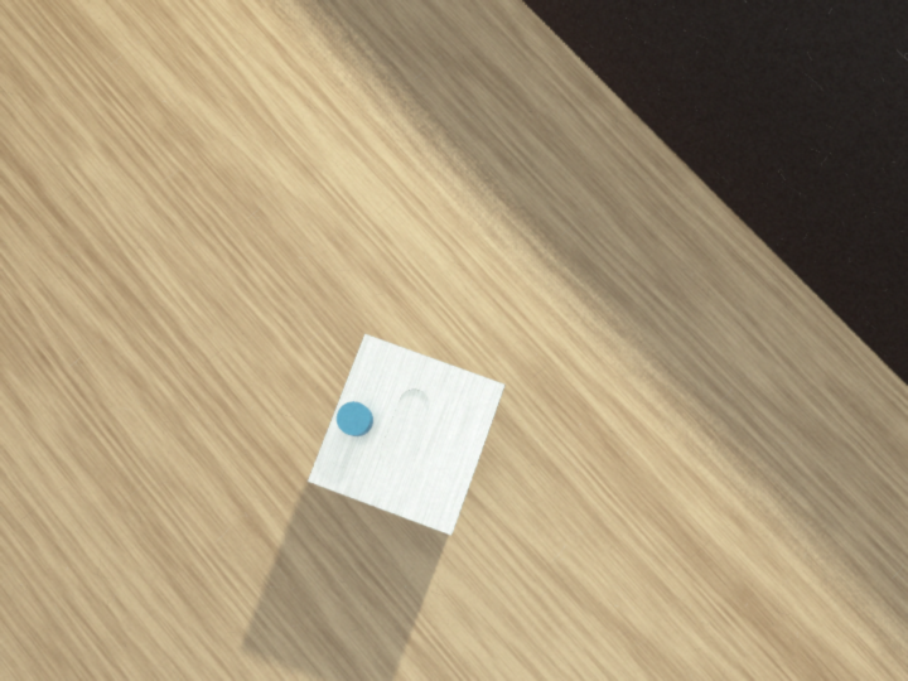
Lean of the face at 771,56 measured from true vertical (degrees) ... 0°
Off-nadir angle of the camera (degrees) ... 9°
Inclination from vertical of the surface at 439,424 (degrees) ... 90°
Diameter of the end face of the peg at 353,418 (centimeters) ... 2.1 centimeters
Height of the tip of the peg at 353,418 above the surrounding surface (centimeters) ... 2.0 centimeters
